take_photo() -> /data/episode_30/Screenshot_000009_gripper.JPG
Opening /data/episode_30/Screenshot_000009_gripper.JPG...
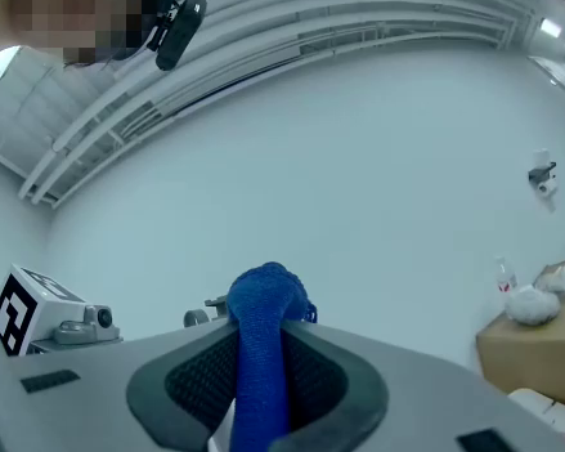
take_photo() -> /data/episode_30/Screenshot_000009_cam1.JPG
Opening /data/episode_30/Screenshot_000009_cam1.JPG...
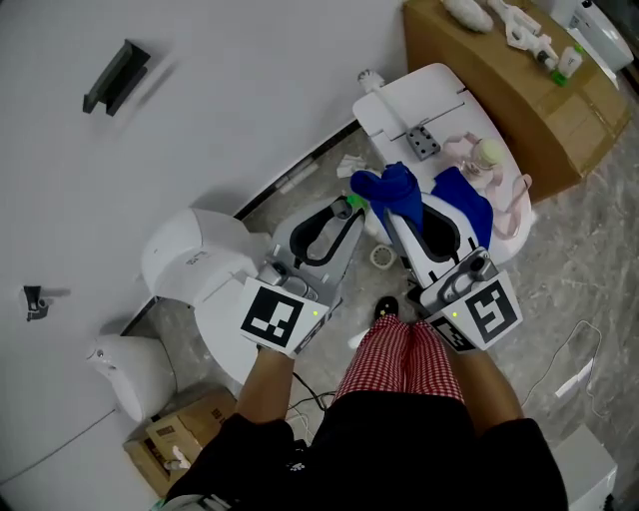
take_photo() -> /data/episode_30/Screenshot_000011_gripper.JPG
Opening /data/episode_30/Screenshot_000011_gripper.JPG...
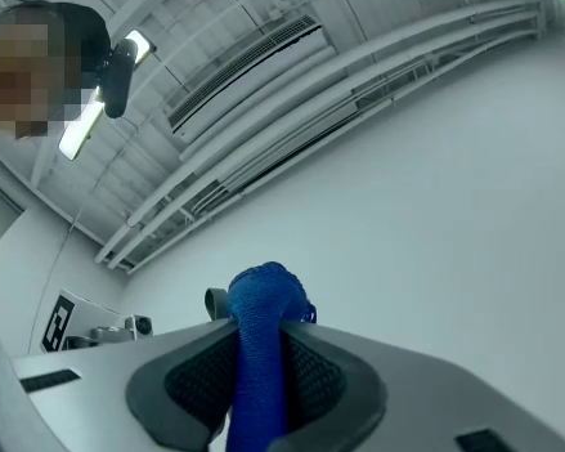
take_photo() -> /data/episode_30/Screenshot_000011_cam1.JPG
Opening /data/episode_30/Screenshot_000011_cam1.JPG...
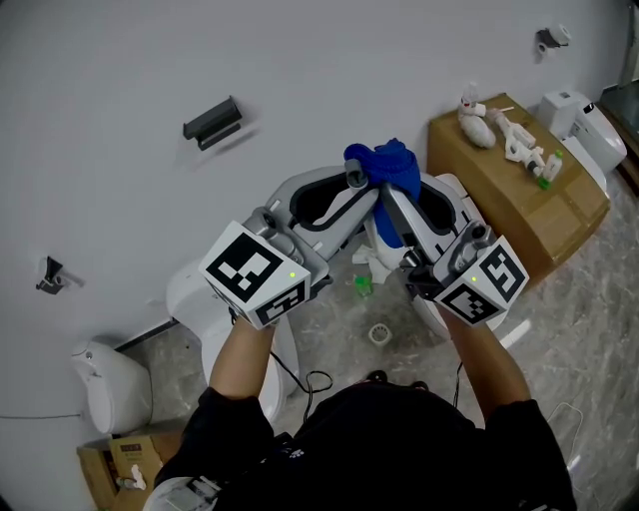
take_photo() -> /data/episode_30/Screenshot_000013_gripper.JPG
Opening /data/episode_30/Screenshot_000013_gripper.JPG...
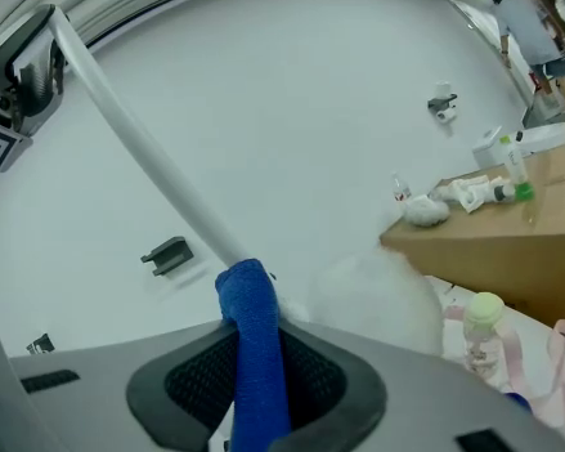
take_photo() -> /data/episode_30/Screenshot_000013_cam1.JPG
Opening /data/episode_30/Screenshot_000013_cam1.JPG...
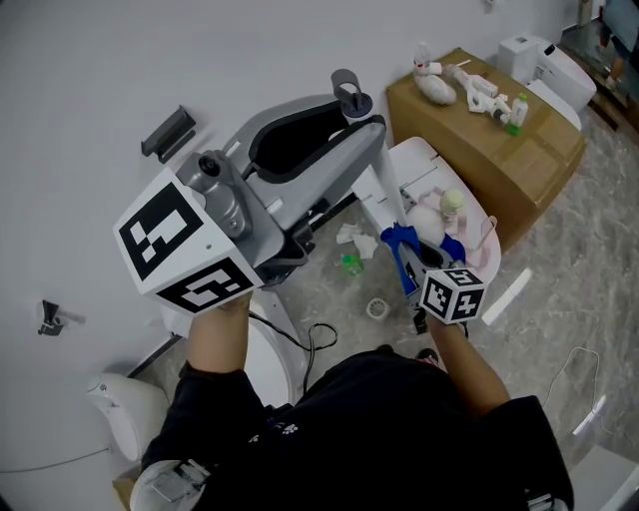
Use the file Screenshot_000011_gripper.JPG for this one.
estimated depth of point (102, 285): 1743 millimeters
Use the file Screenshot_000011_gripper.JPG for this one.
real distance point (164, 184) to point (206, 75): 939 millimeters
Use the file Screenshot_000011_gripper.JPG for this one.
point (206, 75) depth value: 1204 millimeters
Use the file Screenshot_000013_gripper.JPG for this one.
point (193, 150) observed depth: 775 millimeters
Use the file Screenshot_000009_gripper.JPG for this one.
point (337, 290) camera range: 688 millimeters
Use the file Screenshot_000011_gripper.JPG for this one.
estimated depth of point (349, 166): 1165 millimeters
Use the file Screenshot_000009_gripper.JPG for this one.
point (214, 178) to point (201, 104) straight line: 720 millimeters
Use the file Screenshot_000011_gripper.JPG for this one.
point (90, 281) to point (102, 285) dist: 154 millimeters
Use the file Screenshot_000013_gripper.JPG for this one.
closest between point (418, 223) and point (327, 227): Point (418, 223)
